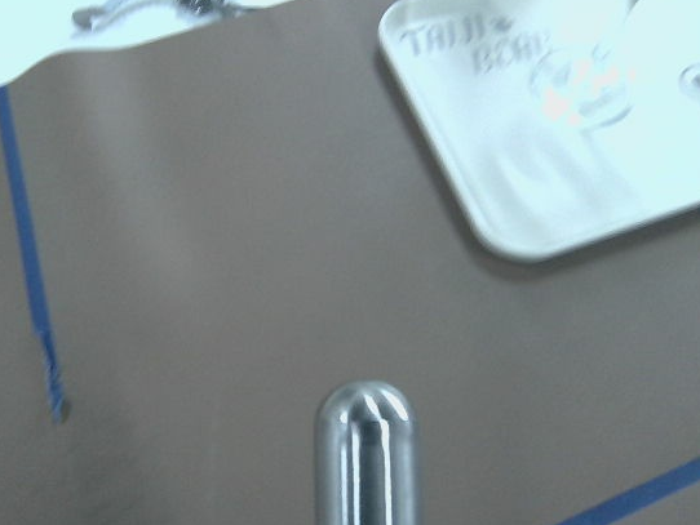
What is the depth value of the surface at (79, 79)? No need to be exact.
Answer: The depth is 38cm.
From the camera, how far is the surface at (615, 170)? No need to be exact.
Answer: Close to 35cm.
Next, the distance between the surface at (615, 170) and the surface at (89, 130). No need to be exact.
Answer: Around 31cm, point to point.
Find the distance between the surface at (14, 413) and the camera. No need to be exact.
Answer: Close to 29cm.
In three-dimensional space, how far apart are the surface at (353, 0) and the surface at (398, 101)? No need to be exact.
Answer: I'd say 9cm.
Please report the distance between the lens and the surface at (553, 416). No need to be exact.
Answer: Maybe 29cm.
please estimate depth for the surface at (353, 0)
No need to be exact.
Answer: I'd say 41cm.
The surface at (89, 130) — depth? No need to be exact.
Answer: Approximately 36cm.
